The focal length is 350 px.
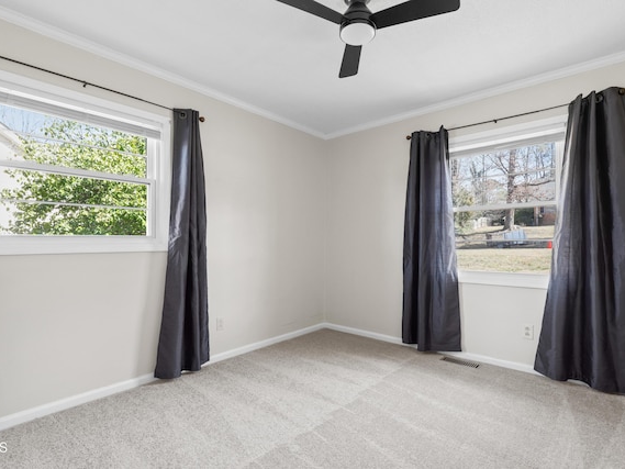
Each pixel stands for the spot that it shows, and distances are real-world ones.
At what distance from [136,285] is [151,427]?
1.03m

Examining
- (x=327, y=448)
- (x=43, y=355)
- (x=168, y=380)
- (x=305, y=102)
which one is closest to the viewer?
(x=327, y=448)

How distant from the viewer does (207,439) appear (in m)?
1.94

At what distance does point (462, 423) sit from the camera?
2.06m

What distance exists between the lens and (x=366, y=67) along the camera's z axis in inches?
106

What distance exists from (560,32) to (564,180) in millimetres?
1047

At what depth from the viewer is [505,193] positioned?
310 centimetres

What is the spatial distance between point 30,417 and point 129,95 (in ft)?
7.36

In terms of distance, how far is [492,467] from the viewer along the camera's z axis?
167cm

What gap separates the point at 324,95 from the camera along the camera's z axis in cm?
320

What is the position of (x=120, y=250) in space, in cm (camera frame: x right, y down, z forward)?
(-140, 12, 258)

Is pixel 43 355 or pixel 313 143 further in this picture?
pixel 313 143

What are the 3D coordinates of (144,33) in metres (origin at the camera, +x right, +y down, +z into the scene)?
(-1.10, -1.32, 2.30)

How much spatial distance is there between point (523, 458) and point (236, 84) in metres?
3.26

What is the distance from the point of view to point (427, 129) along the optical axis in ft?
11.3

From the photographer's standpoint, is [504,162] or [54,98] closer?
[54,98]

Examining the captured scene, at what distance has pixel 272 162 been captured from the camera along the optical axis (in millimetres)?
3730

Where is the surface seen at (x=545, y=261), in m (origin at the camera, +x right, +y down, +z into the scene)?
(1.96, 0.23, 2.85)

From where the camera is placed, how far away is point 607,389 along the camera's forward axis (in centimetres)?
238

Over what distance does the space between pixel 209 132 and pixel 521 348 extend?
3.30m

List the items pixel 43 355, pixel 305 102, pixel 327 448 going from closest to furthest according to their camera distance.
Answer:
pixel 327 448, pixel 43 355, pixel 305 102

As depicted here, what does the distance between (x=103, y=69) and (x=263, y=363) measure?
8.57 feet

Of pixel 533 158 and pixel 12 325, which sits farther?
pixel 533 158
